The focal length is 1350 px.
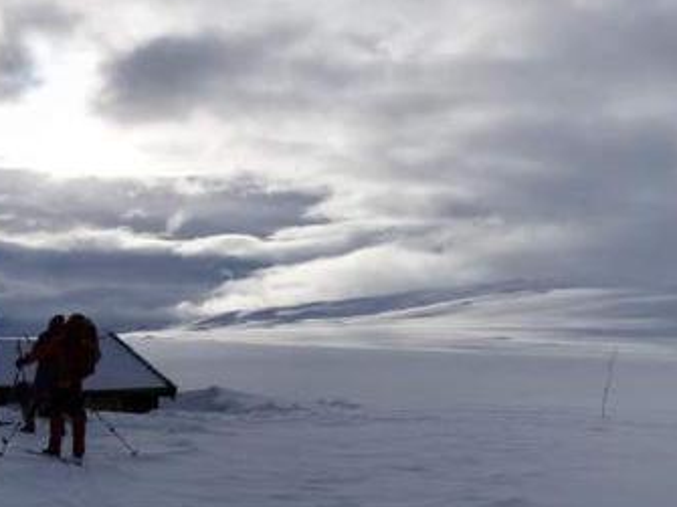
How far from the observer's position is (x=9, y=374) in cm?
2848

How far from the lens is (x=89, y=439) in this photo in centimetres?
2072

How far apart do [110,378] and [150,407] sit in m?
1.03

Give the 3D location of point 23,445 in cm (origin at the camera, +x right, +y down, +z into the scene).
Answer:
(-449, 278, 1911)

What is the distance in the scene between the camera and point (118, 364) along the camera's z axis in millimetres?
28536

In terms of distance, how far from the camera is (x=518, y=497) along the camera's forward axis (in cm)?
1367

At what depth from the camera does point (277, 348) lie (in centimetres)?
5451

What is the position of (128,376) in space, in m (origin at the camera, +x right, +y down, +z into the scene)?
(-4.33, 2.58, 28.05)

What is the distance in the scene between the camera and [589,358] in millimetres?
52184

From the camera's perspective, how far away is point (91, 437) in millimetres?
21113

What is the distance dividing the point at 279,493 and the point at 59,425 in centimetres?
439

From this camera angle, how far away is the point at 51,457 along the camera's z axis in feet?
56.7

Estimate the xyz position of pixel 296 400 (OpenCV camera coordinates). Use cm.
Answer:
(-91, 320, 2971)

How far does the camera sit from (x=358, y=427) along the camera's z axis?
23206 millimetres
